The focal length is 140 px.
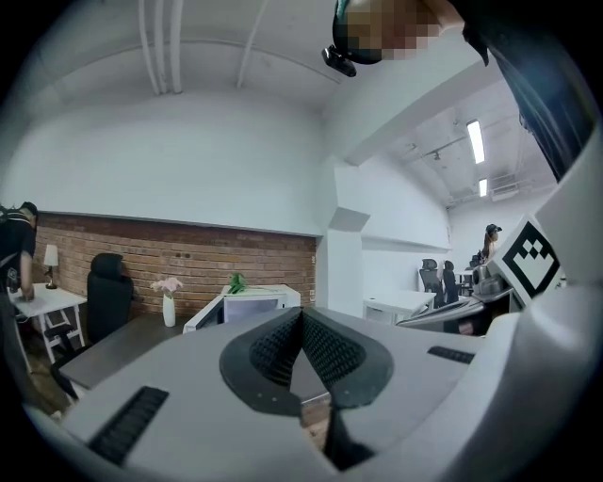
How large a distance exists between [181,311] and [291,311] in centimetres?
118.6

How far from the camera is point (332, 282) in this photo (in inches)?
44.33

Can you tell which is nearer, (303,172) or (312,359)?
(312,359)

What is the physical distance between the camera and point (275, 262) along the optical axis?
1.147 m

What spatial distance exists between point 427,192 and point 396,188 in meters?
1.935

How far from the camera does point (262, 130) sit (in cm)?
112.9

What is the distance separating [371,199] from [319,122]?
1184 mm

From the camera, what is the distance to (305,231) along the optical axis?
1.161 meters

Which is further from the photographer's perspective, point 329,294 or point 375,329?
point 329,294

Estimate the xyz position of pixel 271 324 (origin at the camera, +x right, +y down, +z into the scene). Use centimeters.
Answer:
(-1.9, 5.4, 8.1)

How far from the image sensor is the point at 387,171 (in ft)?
6.574

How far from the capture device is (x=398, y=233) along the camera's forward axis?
1.793 metres

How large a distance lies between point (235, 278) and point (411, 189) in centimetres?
324.7

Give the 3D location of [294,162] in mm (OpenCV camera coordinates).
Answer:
(-65, -715, 1223)

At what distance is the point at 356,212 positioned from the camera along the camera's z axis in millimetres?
1161

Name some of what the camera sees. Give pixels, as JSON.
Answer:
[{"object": "microwave", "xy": [247, 303]}]

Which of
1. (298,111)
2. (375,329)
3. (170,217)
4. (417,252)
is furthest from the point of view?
(417,252)

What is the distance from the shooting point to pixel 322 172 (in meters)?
1.297
